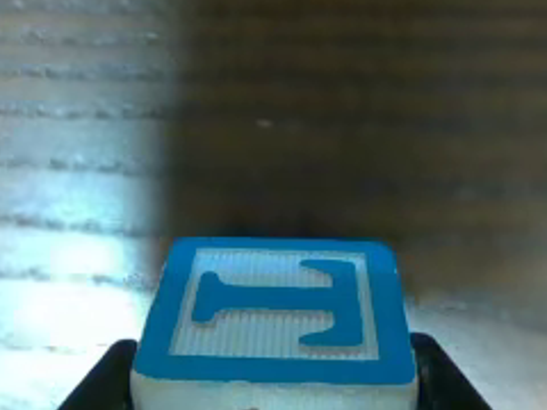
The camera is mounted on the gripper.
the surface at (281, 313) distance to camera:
9 cm.
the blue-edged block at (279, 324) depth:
8 cm.
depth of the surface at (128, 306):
11 cm.
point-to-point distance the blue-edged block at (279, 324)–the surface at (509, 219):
4 cm.
